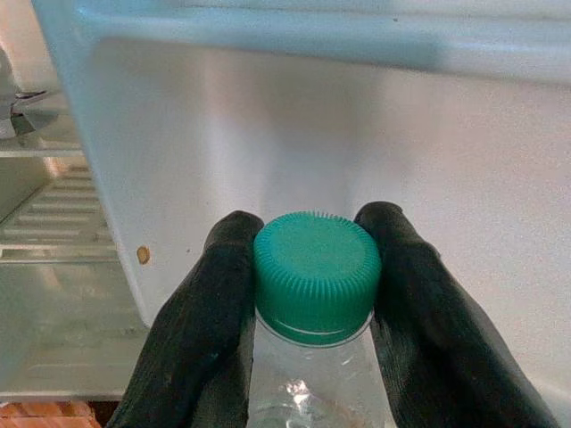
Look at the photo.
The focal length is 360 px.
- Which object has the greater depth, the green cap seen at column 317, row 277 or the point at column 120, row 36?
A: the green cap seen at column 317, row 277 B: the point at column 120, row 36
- B: the point at column 120, row 36
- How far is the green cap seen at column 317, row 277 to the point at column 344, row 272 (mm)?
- 6mm
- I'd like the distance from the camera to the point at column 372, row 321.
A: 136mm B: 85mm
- B: 85mm
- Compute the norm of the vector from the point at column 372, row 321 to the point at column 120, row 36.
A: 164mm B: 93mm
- A: 164mm
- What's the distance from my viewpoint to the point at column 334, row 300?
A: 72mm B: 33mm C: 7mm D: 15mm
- A: 72mm
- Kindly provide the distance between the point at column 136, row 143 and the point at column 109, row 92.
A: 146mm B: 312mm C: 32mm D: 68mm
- C: 32mm
